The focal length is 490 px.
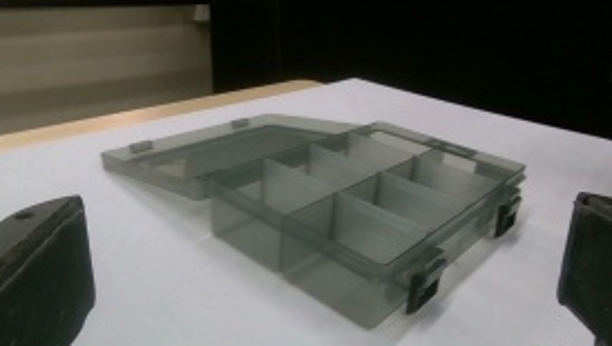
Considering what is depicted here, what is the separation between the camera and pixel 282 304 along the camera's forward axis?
25.6 centimetres

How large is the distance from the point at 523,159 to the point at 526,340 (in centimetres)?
28.4

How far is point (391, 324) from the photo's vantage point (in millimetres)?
251

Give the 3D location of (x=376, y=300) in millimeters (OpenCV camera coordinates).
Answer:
(33, 61, 234)

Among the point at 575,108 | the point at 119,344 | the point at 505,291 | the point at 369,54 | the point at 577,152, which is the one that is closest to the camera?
the point at 119,344

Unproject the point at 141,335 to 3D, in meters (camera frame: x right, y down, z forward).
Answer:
(-0.078, 0.078, 0.224)

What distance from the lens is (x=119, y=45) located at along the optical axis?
164.3 cm

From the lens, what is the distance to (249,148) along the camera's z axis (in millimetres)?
451

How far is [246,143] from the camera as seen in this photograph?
46.2 centimetres

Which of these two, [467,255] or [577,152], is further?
[577,152]

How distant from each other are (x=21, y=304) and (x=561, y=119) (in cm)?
94.2

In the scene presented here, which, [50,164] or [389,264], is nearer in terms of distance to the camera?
[389,264]

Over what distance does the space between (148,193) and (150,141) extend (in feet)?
0.281

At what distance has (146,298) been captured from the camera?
0.819 feet

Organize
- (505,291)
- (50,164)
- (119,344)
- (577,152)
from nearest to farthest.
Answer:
1. (119,344)
2. (505,291)
3. (50,164)
4. (577,152)

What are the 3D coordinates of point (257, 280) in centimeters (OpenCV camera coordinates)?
(-2.8, 6.1, 27.4)

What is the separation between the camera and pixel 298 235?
0.252m

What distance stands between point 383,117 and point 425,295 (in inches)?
13.96

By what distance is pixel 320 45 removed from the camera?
127.8 centimetres

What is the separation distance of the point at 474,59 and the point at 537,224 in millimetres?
666

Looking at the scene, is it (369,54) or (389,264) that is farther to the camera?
(369,54)

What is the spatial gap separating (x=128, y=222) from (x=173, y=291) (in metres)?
0.083

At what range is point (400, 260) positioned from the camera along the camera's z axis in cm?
23.3
